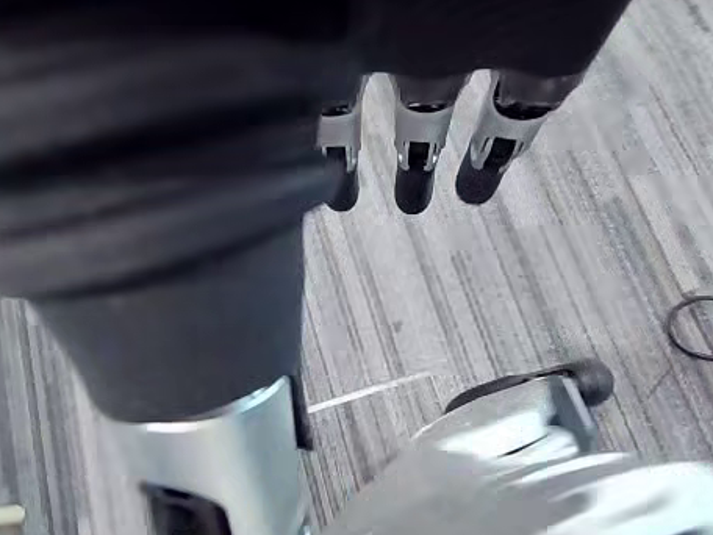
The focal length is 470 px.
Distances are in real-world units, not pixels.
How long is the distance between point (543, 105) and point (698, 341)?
579 mm

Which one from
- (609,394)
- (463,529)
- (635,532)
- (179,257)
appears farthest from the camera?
(609,394)

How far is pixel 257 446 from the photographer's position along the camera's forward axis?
66 millimetres

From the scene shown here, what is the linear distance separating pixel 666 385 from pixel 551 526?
0.522 metres

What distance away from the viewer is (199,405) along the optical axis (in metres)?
0.061

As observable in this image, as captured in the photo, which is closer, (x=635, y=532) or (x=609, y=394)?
(x=635, y=532)

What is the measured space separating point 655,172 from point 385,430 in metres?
0.483

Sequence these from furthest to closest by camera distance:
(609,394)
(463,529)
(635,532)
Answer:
(609,394), (463,529), (635,532)

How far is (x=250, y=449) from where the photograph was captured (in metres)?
0.066

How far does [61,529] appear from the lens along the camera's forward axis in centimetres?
60.0

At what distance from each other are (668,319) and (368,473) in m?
0.405

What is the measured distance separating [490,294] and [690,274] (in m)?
0.233

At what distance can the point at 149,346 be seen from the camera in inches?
2.19

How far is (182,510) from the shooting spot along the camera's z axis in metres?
0.065

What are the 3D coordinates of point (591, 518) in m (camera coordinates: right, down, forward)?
(0.067, 0.071, 0.131)

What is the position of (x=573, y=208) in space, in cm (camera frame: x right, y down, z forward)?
(28.4, -7.5, 64.9)

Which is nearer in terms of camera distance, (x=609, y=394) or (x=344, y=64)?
(x=344, y=64)

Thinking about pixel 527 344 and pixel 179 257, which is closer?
pixel 179 257

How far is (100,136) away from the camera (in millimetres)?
46

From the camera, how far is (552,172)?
672 millimetres

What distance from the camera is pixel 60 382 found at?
0.678 metres

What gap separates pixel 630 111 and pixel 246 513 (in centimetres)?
76.9

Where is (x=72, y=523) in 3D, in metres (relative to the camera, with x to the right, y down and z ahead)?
(-0.392, 0.352, 0.601)
